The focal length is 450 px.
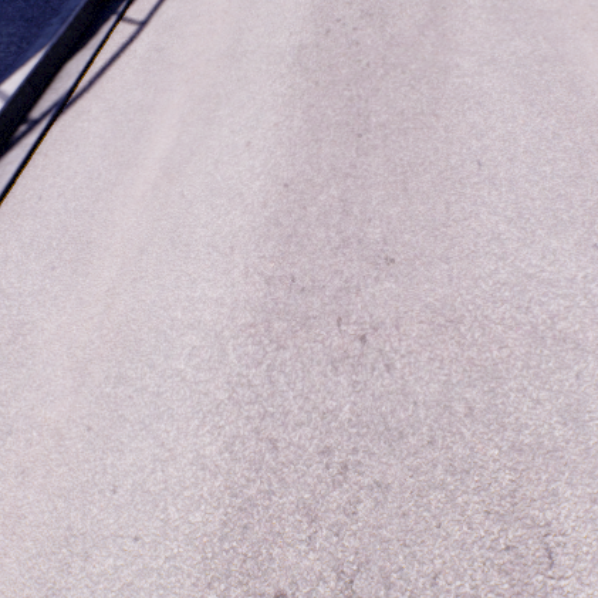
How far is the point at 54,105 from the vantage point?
475 centimetres

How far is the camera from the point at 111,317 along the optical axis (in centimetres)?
318

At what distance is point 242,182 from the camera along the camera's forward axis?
361cm

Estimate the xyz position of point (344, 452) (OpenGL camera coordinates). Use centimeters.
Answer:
(23, -77, -241)

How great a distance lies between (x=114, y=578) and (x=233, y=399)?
98cm

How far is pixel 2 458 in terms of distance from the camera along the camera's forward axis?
2.81 meters

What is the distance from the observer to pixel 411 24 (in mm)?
4294

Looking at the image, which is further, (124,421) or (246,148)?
(246,148)

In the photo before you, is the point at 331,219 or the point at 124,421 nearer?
the point at 124,421

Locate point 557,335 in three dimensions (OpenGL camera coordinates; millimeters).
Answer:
(1395, -188, -2462)

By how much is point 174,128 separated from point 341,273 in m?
2.41

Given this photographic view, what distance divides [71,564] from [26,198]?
3.10 m

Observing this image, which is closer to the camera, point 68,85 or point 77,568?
point 77,568

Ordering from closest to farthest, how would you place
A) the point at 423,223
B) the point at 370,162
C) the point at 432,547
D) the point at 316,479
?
the point at 432,547
the point at 316,479
the point at 423,223
the point at 370,162

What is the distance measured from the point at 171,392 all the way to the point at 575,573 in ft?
7.02

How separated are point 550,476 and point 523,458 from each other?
0.13 metres

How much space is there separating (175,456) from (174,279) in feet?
3.97

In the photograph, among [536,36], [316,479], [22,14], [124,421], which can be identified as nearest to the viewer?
[316,479]

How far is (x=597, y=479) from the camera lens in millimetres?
2113

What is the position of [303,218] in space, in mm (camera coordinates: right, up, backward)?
(34, 603, -3275)

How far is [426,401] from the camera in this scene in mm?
2442

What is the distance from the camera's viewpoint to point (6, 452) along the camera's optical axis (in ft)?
9.25

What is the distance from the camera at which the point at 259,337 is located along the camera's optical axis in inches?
112
